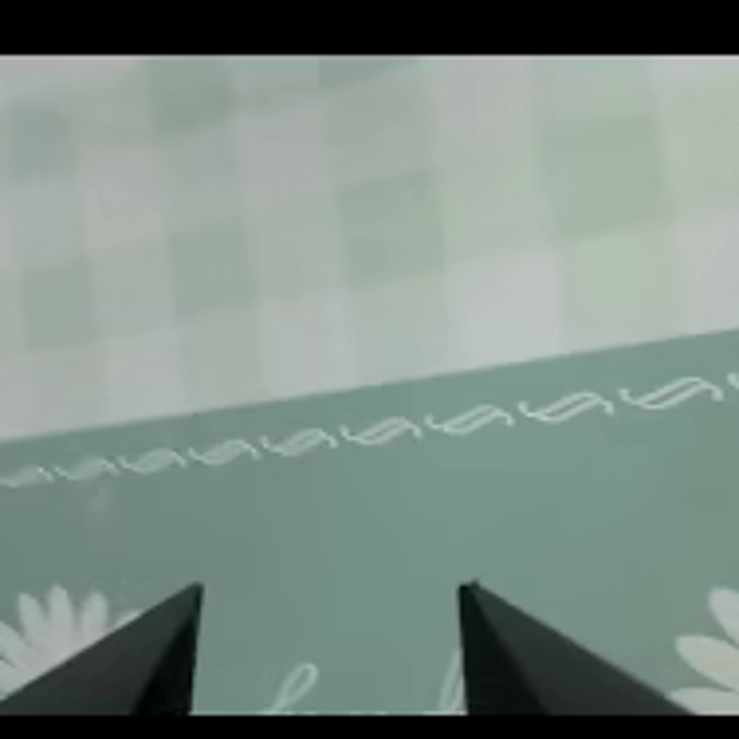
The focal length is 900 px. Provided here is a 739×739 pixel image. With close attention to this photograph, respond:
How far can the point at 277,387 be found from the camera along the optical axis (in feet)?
1.211

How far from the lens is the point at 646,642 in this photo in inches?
12.61

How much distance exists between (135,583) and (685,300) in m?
0.256

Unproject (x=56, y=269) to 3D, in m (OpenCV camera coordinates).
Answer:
(-0.141, -0.045, 0.403)

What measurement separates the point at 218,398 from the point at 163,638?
8.92 inches

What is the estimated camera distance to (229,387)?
376 millimetres

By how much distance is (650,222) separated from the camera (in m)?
0.317

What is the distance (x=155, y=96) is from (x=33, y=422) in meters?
0.157

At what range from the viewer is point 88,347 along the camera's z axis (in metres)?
0.400

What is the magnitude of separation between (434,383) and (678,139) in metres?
0.117

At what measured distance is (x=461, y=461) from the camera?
34.3 centimetres

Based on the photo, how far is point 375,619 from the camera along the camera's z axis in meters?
0.356

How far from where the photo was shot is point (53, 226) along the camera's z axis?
0.404 m

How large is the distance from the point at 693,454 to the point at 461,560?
0.092 meters

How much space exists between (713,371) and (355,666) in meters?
0.177

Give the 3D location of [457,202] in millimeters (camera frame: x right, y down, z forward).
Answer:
(32, -62, 341)

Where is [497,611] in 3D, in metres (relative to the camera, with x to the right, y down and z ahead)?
(0.025, 0.047, 0.174)

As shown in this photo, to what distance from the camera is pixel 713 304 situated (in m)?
0.311
